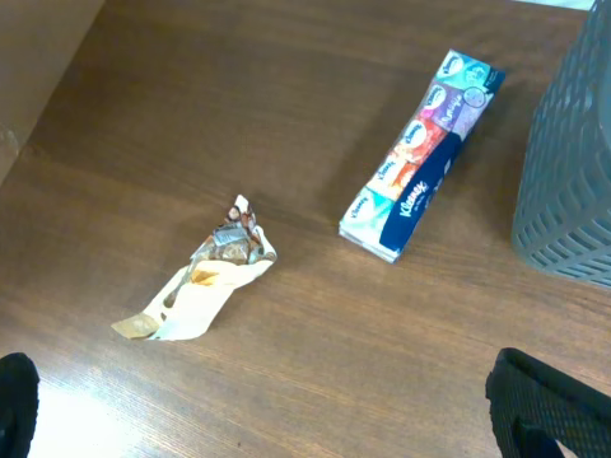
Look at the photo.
For alignment with the wrapper at [234, 256], is a left correction of the hand required? Yes or no?
Yes
In this wrist-cam shot, is the basket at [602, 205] on the left or the right side of the fingers?
Right
How far ahead of the fingertips, along the gripper's axis, is the wrapper at [234, 256]?
32.1cm
